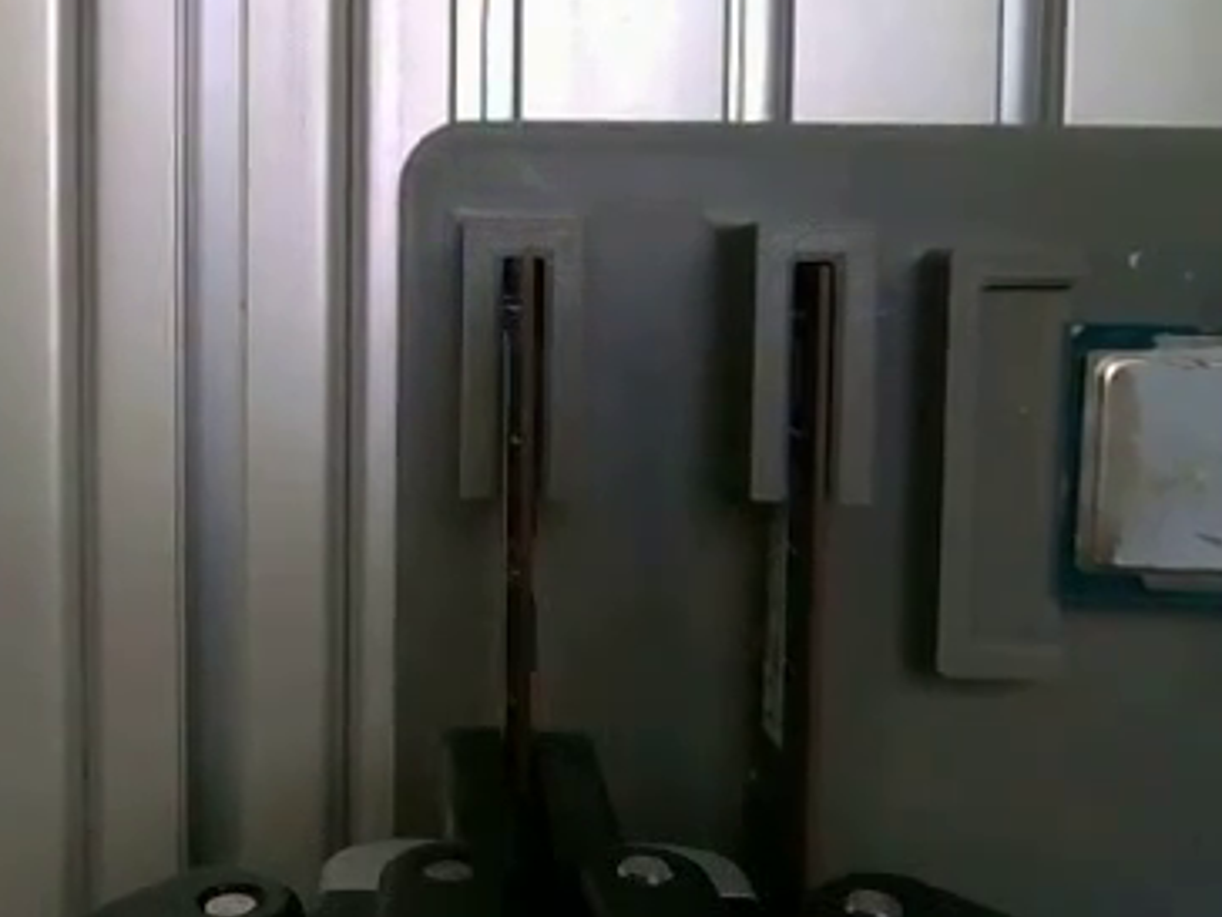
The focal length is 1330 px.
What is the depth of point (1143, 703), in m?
0.19
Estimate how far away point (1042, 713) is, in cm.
18.7
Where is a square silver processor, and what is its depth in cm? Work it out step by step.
Location: (1206, 431)
Edge pixels: (1197, 584), (1210, 339)
Size in the image = √((1210 − 1197)² + (584 − 339)²) = 245 px
Actual size ≈ 3.3 cm
Distance = focal length × actual size ÷ size in the image = 1330 × 3.3 ÷ 245 = 17.9 cm
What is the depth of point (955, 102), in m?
0.19
